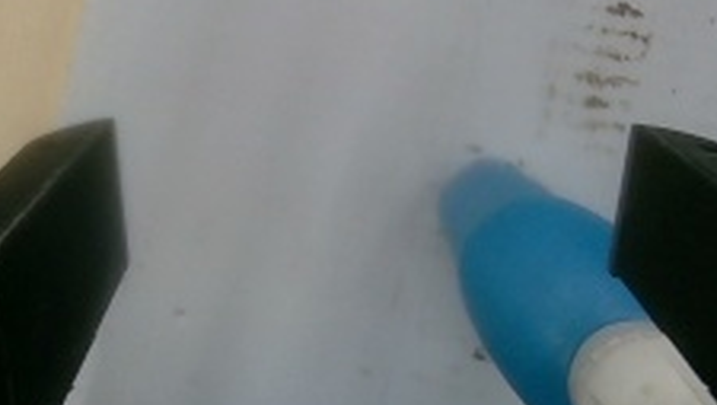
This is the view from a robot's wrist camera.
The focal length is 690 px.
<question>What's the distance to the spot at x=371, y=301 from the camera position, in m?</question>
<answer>0.359m.</answer>
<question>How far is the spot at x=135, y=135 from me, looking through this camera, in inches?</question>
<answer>14.0in.</answer>
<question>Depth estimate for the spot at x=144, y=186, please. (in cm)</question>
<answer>36.0cm.</answer>
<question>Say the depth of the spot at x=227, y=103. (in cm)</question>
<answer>35.0cm.</answer>
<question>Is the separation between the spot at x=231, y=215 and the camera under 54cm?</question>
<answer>Yes.</answer>
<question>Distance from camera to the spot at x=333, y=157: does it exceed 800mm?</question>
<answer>No.</answer>
